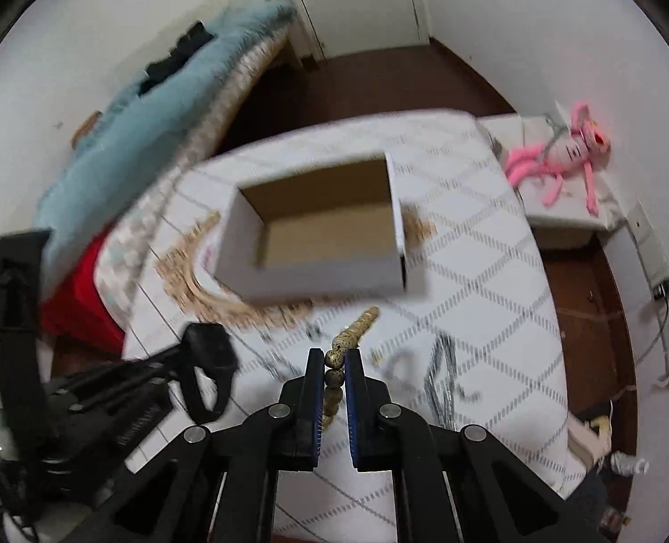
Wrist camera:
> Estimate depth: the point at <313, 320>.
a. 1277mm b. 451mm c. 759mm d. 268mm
d
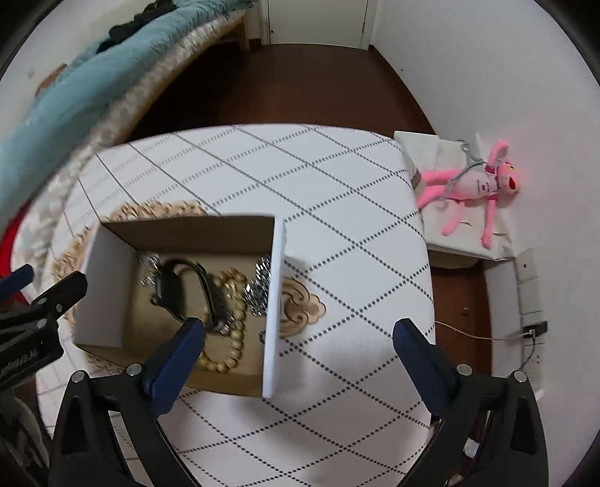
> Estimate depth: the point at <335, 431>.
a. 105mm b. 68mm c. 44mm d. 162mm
d
